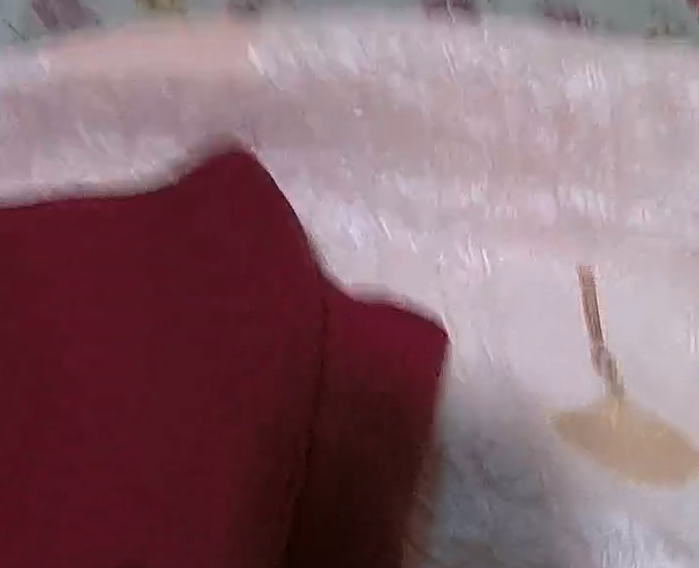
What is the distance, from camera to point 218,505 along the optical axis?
0.142 m

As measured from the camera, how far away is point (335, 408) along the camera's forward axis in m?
0.183

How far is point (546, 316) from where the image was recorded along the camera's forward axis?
252 millimetres

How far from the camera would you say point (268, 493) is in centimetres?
14.9

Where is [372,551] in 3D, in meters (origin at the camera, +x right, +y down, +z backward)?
(0.008, 0.071, -0.154)

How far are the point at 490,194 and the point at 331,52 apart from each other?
3.48 inches

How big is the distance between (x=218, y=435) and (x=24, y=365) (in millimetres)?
70

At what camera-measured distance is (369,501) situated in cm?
16.4

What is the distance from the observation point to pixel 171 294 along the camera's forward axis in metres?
0.200

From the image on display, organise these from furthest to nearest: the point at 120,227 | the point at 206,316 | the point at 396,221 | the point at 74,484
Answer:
the point at 396,221, the point at 120,227, the point at 206,316, the point at 74,484

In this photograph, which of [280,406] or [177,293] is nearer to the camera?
[280,406]

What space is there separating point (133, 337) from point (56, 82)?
0.149 m

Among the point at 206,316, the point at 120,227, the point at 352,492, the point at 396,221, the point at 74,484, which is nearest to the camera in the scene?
the point at 74,484

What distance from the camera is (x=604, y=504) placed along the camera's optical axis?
0.182 metres

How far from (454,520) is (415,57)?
179mm

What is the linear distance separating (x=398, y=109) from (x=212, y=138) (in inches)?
3.22

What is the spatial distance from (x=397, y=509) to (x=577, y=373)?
0.353 feet

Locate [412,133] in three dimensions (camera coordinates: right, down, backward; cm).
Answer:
(2.9, -6.5, -25.7)

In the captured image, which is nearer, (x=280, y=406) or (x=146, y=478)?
(x=146, y=478)

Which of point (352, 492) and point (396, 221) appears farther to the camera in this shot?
point (396, 221)

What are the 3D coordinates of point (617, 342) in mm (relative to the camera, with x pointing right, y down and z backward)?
(118, 18, -249)

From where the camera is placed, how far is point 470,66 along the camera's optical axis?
0.245 metres

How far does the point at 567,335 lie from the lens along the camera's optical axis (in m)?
0.248
